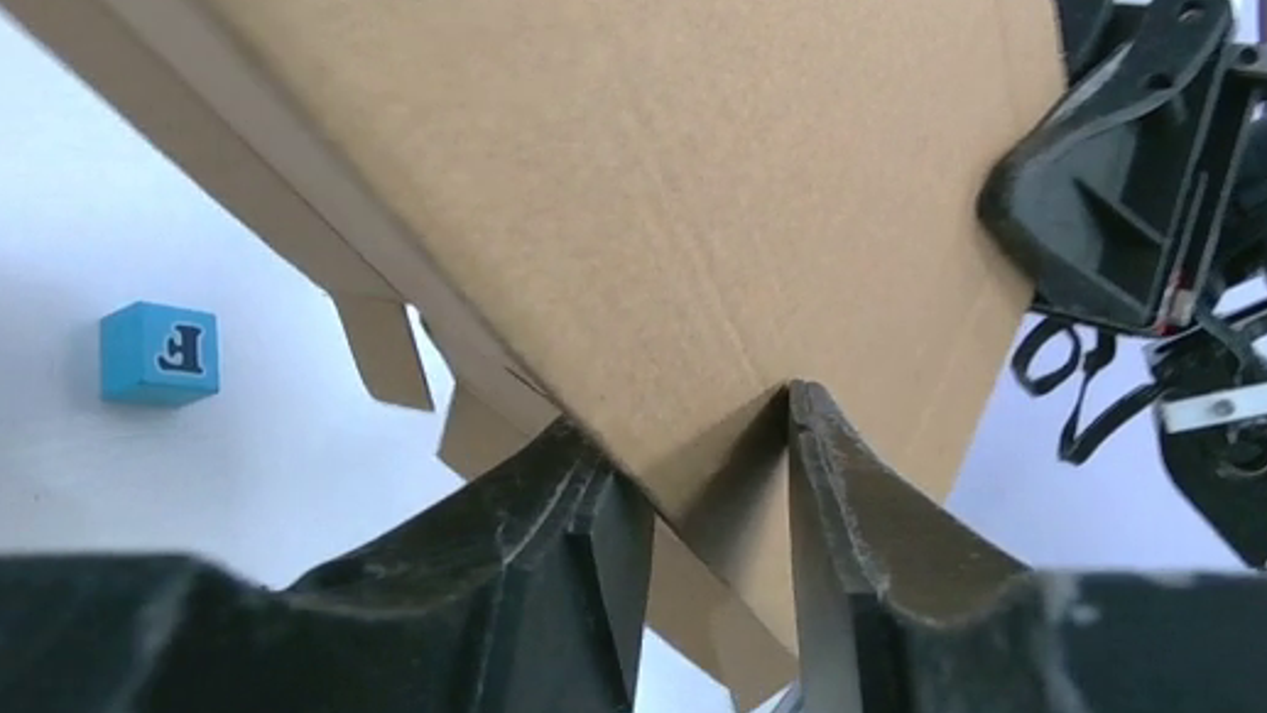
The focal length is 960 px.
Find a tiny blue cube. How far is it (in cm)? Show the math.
Pixel: (155, 349)
Edges: (159, 305), (159, 405)
Apparent span = 405 − 305 = 100 px
Actual span ≈ 3.3 cm
Depth = focal length × actual span ÷ apparent span = 960 × 3.3 ÷ 100 = 31.7 cm
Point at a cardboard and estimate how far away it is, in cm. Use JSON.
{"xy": [606, 30], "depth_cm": 10.8}
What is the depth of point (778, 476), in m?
0.162
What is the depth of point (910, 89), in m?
0.175
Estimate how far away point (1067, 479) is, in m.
0.676
